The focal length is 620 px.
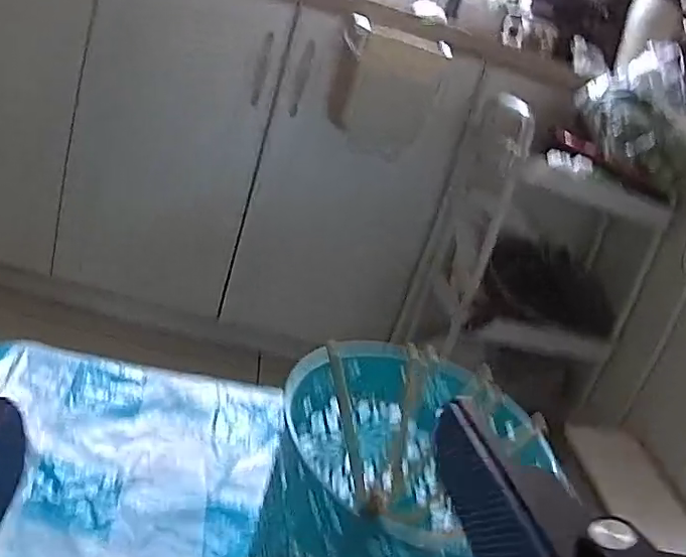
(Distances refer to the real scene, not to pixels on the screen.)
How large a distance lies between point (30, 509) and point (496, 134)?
941 millimetres

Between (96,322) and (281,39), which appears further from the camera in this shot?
(96,322)

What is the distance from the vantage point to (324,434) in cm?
28.4

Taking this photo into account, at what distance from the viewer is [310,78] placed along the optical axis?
110.0 centimetres

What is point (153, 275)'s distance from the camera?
123.9cm

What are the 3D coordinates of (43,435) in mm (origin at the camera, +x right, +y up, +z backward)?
(-197, -109, -374)

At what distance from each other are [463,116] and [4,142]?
2.987 feet

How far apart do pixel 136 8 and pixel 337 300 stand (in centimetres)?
70.9

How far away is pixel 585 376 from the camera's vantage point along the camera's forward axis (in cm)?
118.4

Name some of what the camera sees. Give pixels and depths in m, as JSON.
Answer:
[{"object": "turquoise lattice utensil holder", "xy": [348, 550], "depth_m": 0.214}, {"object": "blue-and-white checked tablecloth", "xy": [121, 555], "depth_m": 0.320}]

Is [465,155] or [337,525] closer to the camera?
[337,525]

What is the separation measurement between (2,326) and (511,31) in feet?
4.263

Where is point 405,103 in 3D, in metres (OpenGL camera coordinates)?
(0.112, 0.295, -1.028)

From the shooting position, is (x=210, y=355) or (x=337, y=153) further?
(x=210, y=355)

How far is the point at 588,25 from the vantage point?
136.7 cm

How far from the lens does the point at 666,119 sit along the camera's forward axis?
92.4 centimetres

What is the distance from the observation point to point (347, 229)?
48.59 inches

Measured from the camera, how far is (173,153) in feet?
3.716
